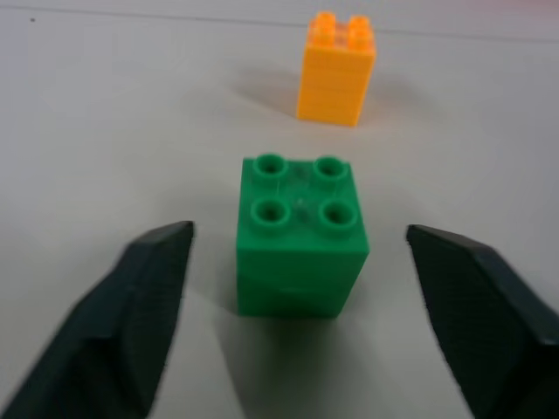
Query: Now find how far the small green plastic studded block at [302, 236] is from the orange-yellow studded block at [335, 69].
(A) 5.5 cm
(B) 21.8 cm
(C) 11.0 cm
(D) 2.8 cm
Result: (C)
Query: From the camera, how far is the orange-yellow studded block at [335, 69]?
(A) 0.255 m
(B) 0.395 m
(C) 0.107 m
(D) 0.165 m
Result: (D)
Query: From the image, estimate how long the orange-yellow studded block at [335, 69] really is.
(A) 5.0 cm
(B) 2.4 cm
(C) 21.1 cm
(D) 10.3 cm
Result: (A)
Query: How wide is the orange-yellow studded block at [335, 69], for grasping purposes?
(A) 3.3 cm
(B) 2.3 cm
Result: (A)
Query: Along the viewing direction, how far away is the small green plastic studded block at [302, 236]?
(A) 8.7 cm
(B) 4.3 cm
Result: (A)
